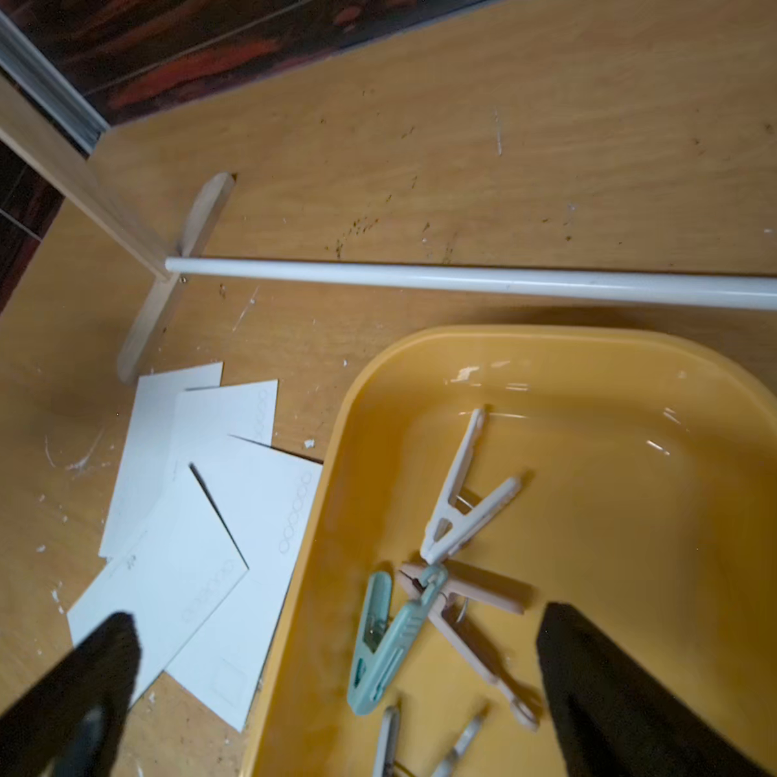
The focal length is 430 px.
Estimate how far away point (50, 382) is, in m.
0.468
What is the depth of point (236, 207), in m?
0.443
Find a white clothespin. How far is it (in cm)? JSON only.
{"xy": [450, 527], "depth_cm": 22.5}
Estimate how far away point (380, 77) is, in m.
0.417
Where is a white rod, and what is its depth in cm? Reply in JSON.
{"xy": [753, 292], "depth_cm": 19.4}
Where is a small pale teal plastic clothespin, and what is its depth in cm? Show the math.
Location: (382, 645)
Edges: (361, 619), (410, 645)
Span in the image = √((410 − 361)² + (645 − 619)²) = 55 px
Physical span ≈ 2.6 cm
Depth = focal length × physical span / span in the image = 430 × 2.6 / 55 = 20.3 cm
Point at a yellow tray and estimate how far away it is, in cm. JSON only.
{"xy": [658, 524], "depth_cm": 18.7}
